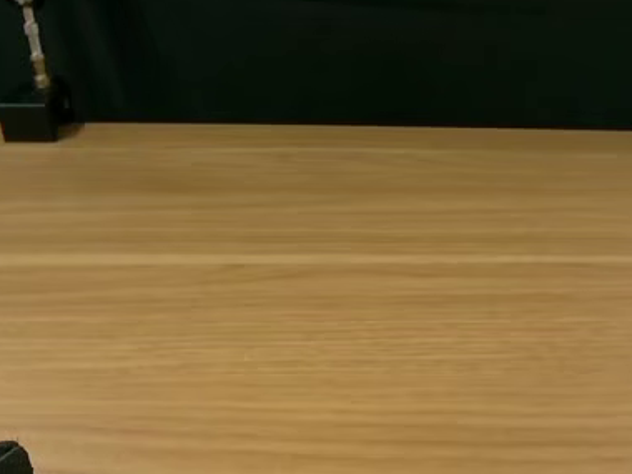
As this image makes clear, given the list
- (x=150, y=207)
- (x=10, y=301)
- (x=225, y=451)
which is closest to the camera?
(x=225, y=451)

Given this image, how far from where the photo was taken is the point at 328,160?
1.808 ft

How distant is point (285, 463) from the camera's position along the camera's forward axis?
28.0cm

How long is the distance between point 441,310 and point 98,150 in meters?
0.34

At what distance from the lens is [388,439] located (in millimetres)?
293

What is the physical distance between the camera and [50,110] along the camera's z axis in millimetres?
573

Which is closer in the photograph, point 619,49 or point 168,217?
point 168,217

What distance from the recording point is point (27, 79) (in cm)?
68.8

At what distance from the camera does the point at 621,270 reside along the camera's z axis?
0.41 m

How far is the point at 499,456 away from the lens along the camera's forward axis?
0.28m

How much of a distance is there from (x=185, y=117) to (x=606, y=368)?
0.54 metres

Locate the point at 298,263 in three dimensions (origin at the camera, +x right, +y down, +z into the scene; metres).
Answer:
(-0.011, 0.017, 0.417)

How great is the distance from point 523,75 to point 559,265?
0.35m

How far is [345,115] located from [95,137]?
276mm

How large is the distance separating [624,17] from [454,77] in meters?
0.19

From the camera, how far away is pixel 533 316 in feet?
1.22

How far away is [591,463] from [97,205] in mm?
366

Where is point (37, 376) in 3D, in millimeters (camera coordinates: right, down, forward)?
(-139, 70, 325)

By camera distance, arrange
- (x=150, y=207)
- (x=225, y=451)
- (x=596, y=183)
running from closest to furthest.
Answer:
(x=225, y=451)
(x=150, y=207)
(x=596, y=183)

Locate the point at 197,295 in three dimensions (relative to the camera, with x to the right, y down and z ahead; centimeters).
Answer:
(-7.0, 3.5, 38.7)

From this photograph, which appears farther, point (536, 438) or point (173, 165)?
point (173, 165)

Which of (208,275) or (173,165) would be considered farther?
(173,165)

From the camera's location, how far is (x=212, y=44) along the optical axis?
0.70 m
